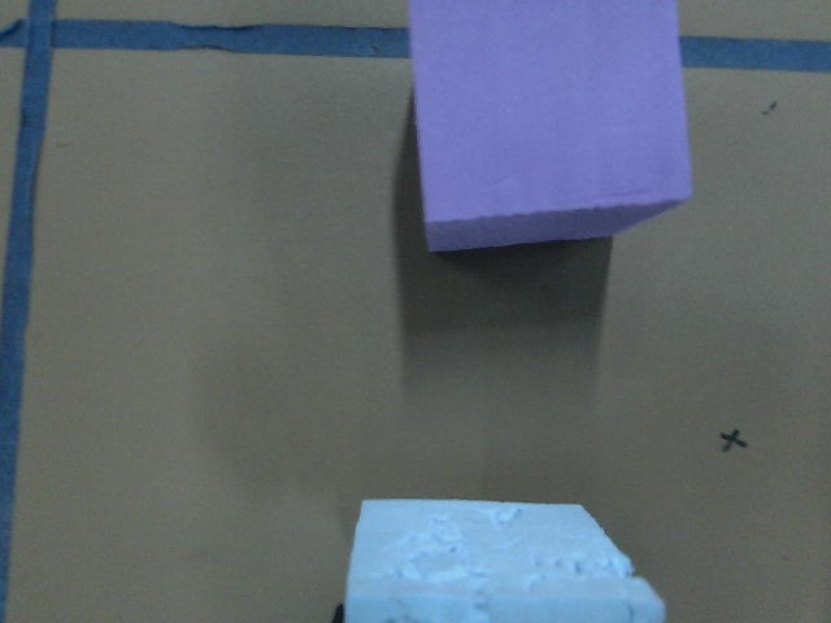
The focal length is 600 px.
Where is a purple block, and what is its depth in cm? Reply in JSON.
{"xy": [552, 116], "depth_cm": 14.7}
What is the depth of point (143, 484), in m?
0.212
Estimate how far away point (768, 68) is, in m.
0.210
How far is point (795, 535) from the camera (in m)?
0.208
